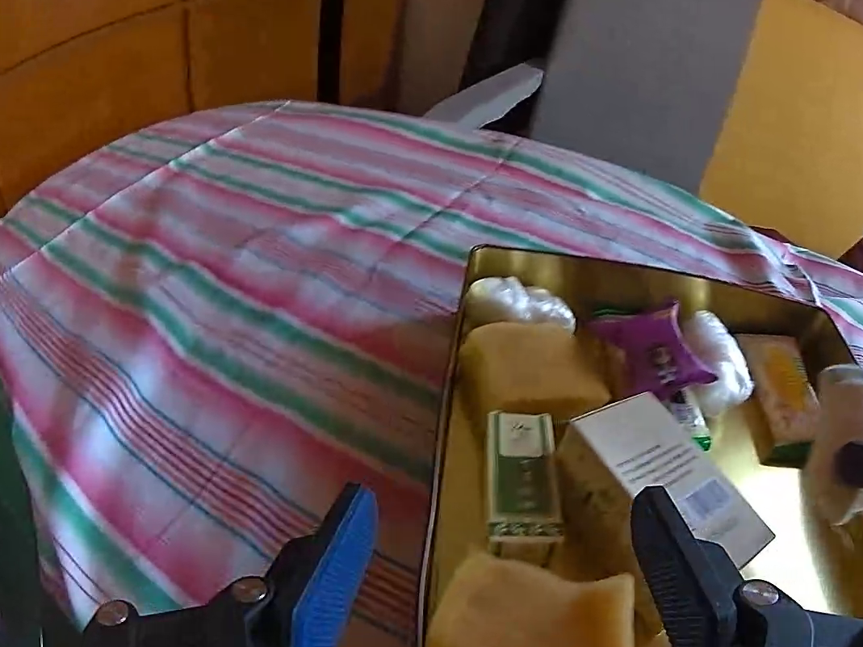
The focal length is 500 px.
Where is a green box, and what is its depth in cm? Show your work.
Position in the image: (522, 474)
Endpoints: (487, 483), (557, 482)
Apparent size = √((557 − 487)² + (483 − 482)²) = 70 px
Real size ≈ 3.2 cm
Depth = focal length × real size ÷ apparent size = 500 × 3.2 ÷ 70 = 22.9 cm
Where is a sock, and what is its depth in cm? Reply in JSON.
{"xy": [861, 426], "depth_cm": 18.4}
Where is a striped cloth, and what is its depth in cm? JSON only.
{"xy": [224, 296], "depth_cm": 31.3}
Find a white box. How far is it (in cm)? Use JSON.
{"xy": [676, 474], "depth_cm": 20.2}
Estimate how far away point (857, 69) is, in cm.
67.0
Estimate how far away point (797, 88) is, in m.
0.74
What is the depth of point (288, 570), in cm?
8.0
